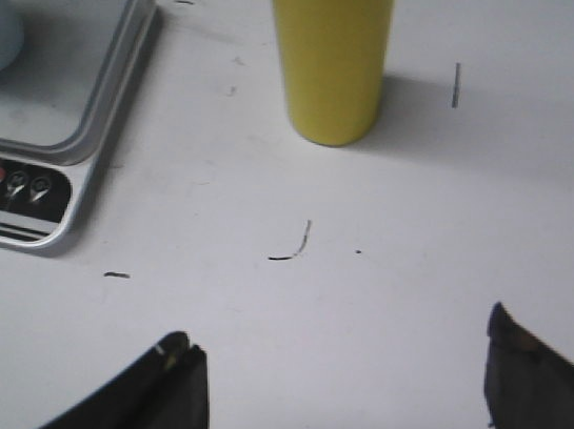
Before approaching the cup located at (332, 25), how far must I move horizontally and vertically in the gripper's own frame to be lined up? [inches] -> 0.2 left / 2.8 up
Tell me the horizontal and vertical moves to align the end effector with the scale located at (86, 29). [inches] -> 6.4 left / 2.7 up
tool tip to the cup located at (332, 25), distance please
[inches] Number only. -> 7.2
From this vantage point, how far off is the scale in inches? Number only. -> 13.1
